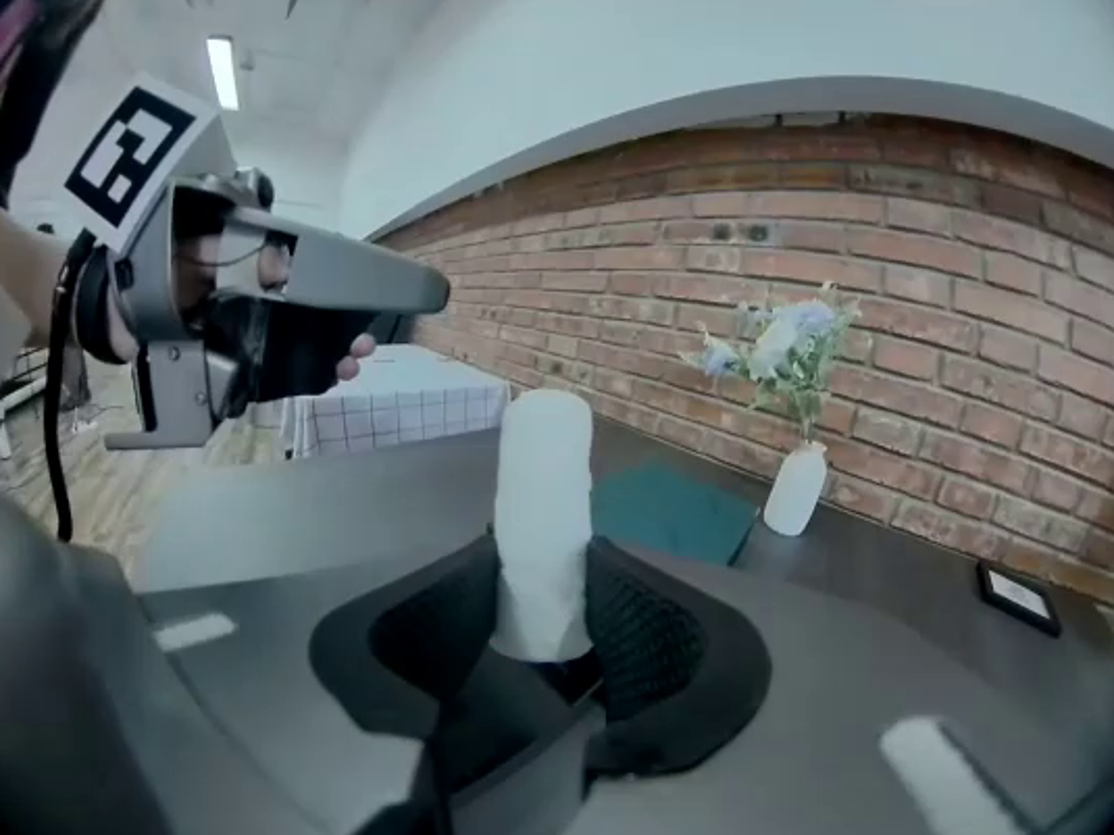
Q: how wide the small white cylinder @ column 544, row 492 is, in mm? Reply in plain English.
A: Side to side, the width of the small white cylinder @ column 544, row 492 is about 34 mm.
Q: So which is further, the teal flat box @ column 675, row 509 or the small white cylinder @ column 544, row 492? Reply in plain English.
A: Between the teal flat box @ column 675, row 509 and the small white cylinder @ column 544, row 492, the object deeper in the scene is the teal flat box.
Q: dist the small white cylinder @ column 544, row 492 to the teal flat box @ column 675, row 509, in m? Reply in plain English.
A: The segment joining the small white cylinder @ column 544, row 492 and the teal flat box @ column 675, row 509 has a length of 0.226 m.
